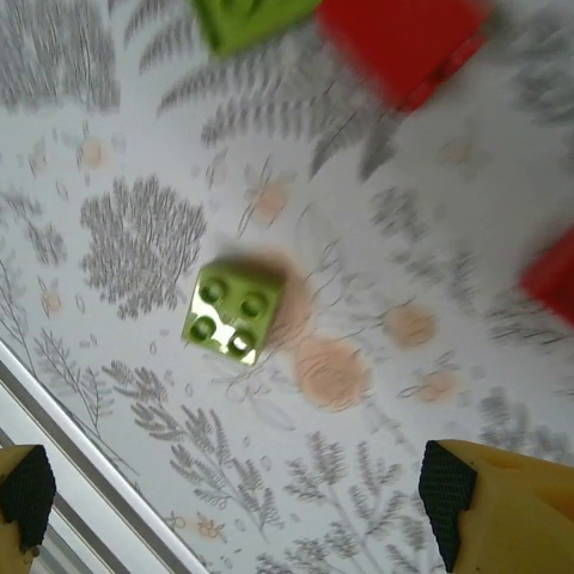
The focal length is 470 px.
**on the wrist cam picture how far up or down is the red lego near (x=408, y=44) from where the fingers aim
In cm, please. Just the number. Use signs: + is up.**
7.9

**How far past the fingertips, in the pointing direction, is the red lego near (x=408, y=44)? In cm, please. Just the number.**
8.3

**How far should the hand move laterally to line up with the red lego near (x=408, y=44)? In cm, please. Just the number. Use signs: + is right.**
5.1

